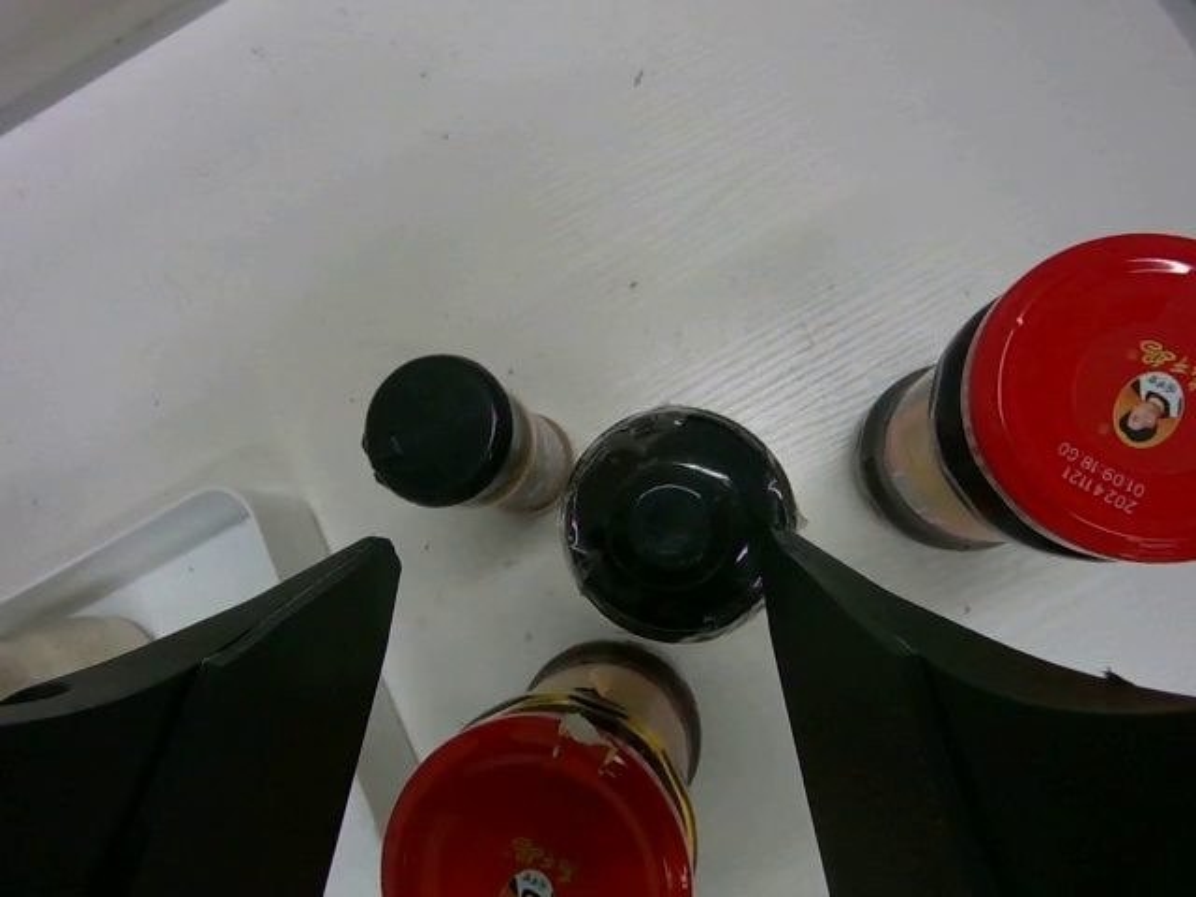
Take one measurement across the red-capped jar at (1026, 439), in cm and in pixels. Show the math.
True span: about 5.7 cm
Edge pixels: (1026, 275), (1026, 544)
Span in pixels = 544 - 275 = 269 px
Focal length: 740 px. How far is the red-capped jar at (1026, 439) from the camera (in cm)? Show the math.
Distance = focal length * true span / span in pixels = 740 * 5.7 / 269 = 15.7 cm
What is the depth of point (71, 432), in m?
0.328
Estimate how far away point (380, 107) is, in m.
0.324
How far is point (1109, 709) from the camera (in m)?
0.057
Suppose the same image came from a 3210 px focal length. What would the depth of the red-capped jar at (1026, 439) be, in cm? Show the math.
Distance = focal length * true span / span in pixels = 3210 * 5.7 / 269 = 68.0 cm
